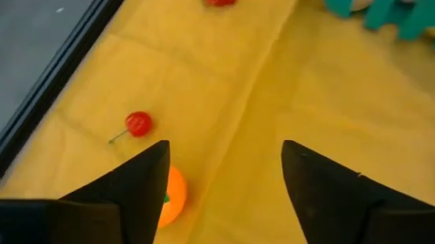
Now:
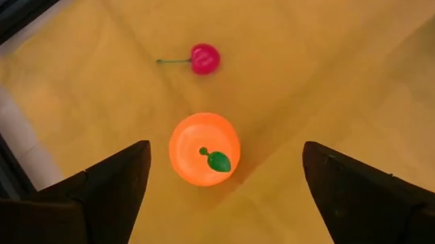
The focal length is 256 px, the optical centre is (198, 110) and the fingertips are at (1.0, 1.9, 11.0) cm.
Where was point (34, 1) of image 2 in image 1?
[14, 138]
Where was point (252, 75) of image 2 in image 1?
[183, 118]
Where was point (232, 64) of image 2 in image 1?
[164, 118]
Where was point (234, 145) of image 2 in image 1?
[180, 184]
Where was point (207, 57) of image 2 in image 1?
[139, 121]
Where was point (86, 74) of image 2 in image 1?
[61, 176]
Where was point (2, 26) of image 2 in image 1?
out of view
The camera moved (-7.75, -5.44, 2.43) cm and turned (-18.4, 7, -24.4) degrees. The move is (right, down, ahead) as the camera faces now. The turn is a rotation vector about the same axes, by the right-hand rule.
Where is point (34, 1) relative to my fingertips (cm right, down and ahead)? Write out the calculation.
Match in image 1: (14, 138)
Lens distortion: small
With the camera's turn undone = (14, 138) rotated by (18.4, -7, 24.4) degrees = (-29, -46)
Shift in x = -29 − 34 = -63 px
Pixels from centre = -29 − 198 = -227 px
Depth = (focal length × move right − pixels from centre × move ahead) ÷ shift = (256 × (-7.75) − (-227) × 2.43) ÷ (-63) = (-1984 − (-551.61)) ÷ (-63) = -1432.39 ÷ (-63) = 22.7 cm
Right of the camera ≈ -14.8 cm
Down from the camera ≈ -9.8 cm
Offset = (right, down, depth) − fingertips = (-14.8, -9.8, 22.7) − (1.0, 1.9, 11.0) = (-15.8, -11.7, 11.7) cm
Between the fingers? no
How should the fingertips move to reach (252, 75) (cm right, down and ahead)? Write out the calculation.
Match in image 1: (183, 118)
Lens distortion: small
With the camera's turn undone = (183, 118) rotated by (18.4, -7, 24.4) degrees = (167, 21)
Shift in x = 167 − 252 = -85 px
Pixels from centre = 167 − 198 = -31 px
Depth = (focal length × move right − pixels from centre × move ahead) ÷ shift = (256 × (-7.75) − (-31) × 2.43) ÷ (-85) = (-1984 − (-75.33)) ÷ (-85) = -1908.67 ÷ (-85) = 22.5 cm
Right of the camera = (x − centre x) × depth ÷ focal length = (252 − 198) × 22.5 ÷ 256 = 4.7 cm
Down from the camera = (y − centre y) × depth ÷ focal length = (75 − 110) × 22.5 ÷ 256 = -3.1 cm
Offset = (right, down, depth) − fingertips = (4.7, -3.1, 22.5) − (1.0, 1.9, 11.0) = (3.7, -5.0, 11.5) cm
Between the fingers? no
